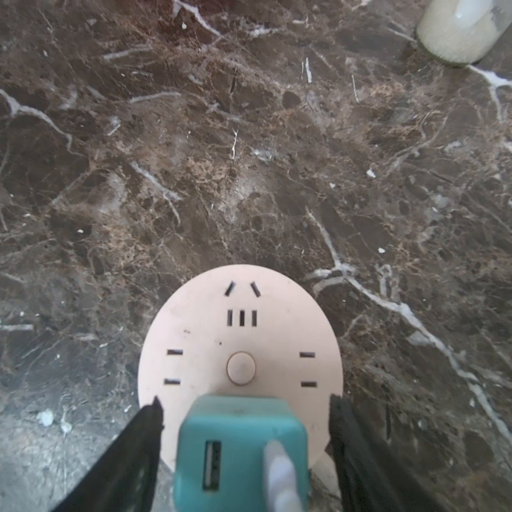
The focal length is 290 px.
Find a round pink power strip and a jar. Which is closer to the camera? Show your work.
Round pink power strip: pixel (240, 336), depth ~ 14.6 cm
Jar: pixel (459, 29), depth ~ 23.0 cm
Compare the depths: 14.6 < 23.0
Closer to the camera: round pink power strip
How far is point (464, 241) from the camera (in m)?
0.197
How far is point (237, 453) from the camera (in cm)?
8.6
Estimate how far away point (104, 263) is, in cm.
18.7
